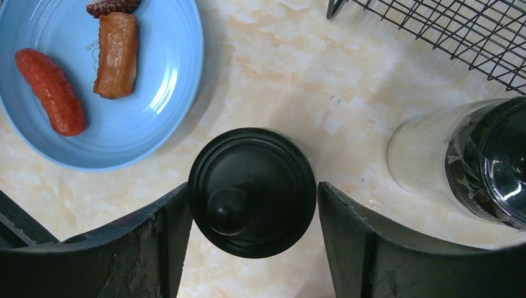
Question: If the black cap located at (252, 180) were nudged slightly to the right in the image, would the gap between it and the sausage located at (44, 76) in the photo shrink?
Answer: no

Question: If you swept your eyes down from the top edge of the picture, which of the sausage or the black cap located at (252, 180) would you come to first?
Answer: the sausage

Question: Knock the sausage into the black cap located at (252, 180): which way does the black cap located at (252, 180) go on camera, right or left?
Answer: right

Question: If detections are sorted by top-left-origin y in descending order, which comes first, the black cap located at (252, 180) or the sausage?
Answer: the black cap

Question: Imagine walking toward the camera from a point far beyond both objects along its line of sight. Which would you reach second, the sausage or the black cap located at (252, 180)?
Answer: the black cap

